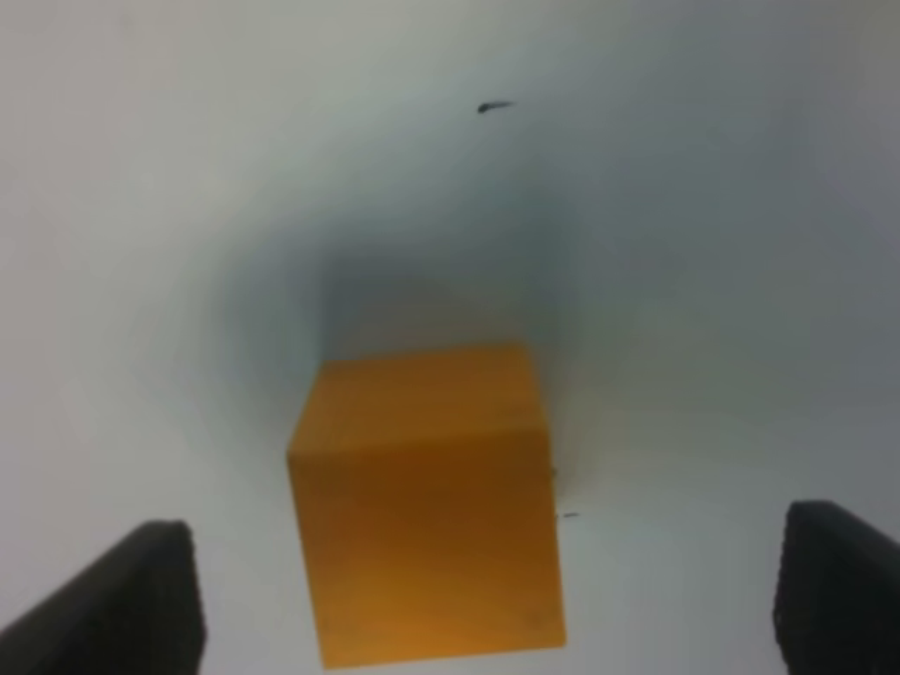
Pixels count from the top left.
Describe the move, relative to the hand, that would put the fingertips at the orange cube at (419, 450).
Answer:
0.7 cm to the left; 1.5 cm up; 0.2 cm forward.
